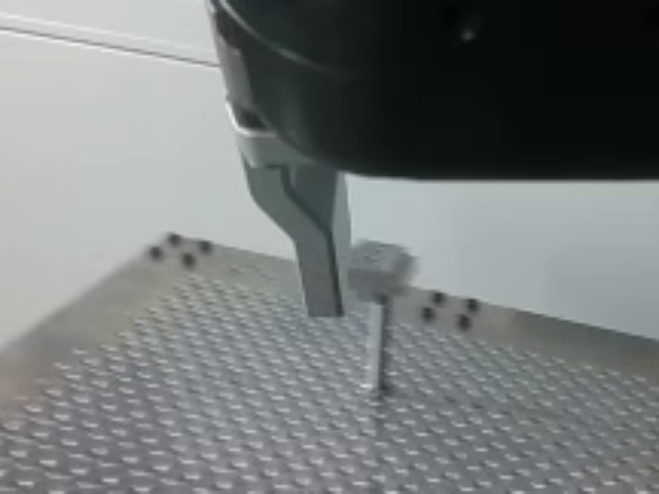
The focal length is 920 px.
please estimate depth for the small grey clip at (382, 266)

Around 1.8 ft.

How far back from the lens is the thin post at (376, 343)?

The thin post at (376, 343) sits about 2.0 ft away.

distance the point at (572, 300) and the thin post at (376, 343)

Estimated: 2.2 ft.

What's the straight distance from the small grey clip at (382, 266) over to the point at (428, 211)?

approx 2.4 ft

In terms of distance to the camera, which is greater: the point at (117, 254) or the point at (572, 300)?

The point at (117, 254) is the more distant one.

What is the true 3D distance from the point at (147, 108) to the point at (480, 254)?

I'd say 1.7 ft.

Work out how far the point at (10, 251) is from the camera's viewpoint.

It's roughly 5.1 ft from the lens.

